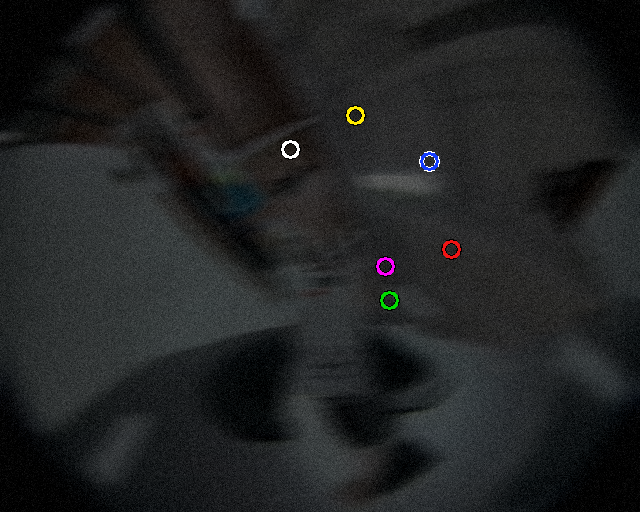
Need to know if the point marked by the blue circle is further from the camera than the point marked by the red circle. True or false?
false

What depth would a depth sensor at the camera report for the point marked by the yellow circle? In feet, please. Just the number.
6.5

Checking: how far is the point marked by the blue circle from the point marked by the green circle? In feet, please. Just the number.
16.0

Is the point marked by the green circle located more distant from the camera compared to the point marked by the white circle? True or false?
true

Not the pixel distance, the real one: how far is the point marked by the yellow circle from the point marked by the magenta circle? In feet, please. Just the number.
12.0

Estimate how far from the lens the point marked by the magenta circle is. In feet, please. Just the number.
13.5

